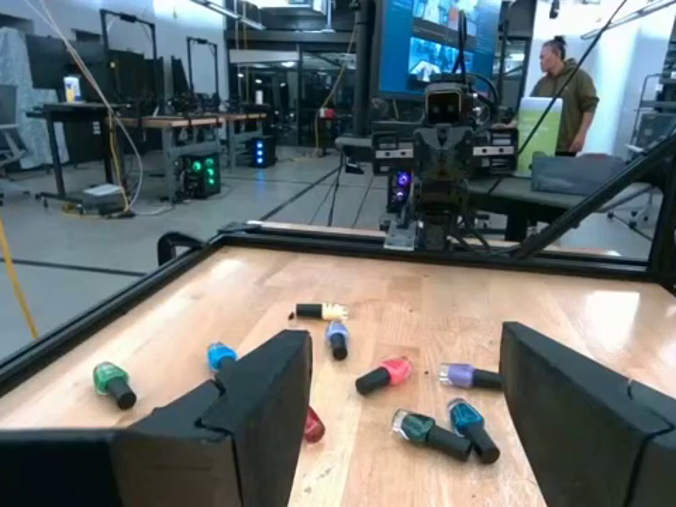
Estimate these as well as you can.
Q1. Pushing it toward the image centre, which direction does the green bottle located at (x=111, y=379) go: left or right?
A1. right

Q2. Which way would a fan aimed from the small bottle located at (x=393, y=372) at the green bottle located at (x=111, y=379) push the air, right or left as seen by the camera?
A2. left

